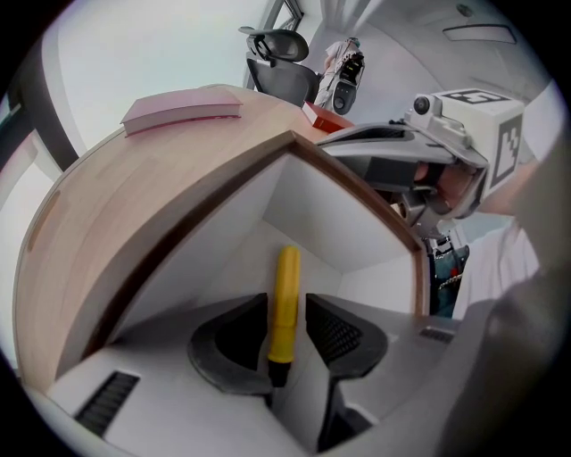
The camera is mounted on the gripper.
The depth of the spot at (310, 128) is 32.5 centimetres.
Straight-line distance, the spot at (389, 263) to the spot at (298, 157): 10.5 centimetres.
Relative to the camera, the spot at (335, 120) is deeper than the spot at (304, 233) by 22.5 centimetres.
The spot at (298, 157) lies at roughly 7.5 centimetres from the camera.
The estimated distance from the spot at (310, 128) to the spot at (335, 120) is 11.9 centimetres.
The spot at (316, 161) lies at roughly 7.2 centimetres from the camera.
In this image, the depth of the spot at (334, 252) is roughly 12.3 centimetres.
